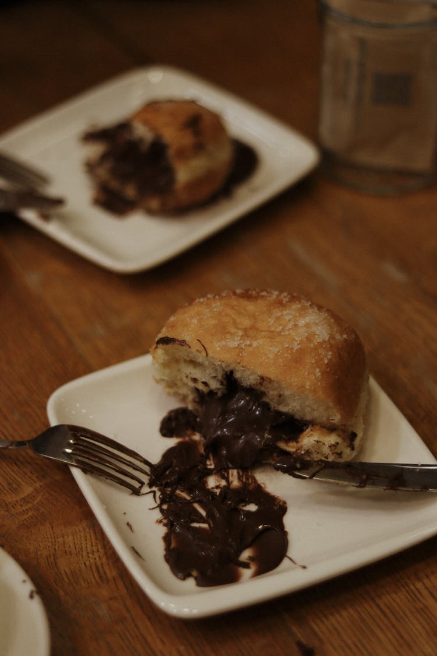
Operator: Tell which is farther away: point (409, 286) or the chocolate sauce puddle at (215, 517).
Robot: point (409, 286)
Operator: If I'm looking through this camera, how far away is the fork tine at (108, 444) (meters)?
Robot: 0.386
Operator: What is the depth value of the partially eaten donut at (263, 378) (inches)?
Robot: 14.9
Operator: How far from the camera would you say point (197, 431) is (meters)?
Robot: 0.403
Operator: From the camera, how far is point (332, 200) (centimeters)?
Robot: 54.1
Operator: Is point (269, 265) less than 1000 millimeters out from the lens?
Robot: Yes.
